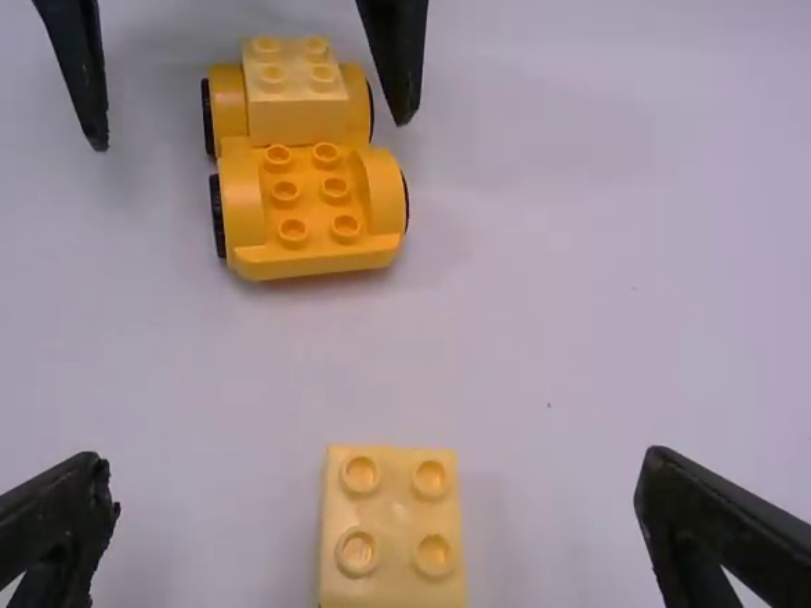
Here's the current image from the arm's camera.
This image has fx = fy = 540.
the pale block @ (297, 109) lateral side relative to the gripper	Left.
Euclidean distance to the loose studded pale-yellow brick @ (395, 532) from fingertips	4 cm.
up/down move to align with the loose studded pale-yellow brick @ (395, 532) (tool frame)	3 cm down.
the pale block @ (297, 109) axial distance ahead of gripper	11 cm.
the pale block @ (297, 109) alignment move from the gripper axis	2 cm left, then 5 cm up.
